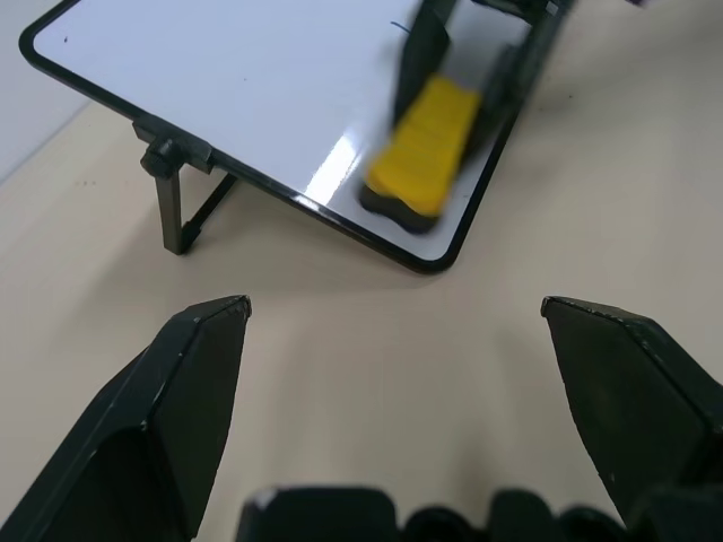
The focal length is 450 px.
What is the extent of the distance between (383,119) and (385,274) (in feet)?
0.235

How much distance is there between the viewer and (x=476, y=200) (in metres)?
0.191

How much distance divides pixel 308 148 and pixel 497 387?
0.122 metres

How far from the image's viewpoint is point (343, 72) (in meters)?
0.207

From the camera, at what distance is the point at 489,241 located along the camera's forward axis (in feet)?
0.607

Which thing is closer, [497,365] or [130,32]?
[497,365]

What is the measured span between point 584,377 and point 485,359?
65 mm

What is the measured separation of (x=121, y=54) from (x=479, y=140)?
0.160 metres

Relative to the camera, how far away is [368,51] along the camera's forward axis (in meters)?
0.215

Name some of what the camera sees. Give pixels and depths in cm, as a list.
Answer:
- eraser (425, 142): 17.4 cm

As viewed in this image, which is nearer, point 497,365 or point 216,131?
point 497,365

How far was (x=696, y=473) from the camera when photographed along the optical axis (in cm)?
6.0

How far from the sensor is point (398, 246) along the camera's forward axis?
0.180 metres

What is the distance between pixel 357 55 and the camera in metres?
0.212

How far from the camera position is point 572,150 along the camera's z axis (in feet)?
0.643

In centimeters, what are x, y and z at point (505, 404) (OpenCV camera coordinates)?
(4.3, 3.9, 13.4)

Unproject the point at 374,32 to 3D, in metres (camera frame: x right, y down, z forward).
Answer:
(0.006, -0.122, 0.220)

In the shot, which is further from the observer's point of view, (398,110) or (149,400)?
(398,110)
